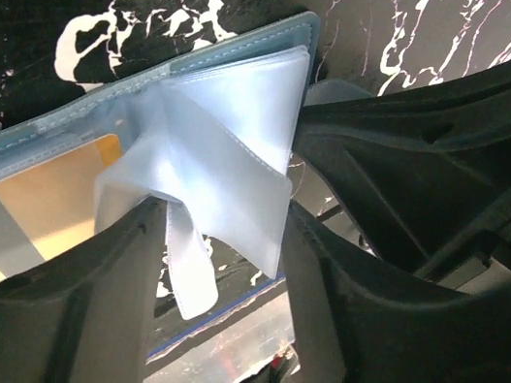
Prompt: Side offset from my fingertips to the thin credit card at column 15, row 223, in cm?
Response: 7 cm to the left.

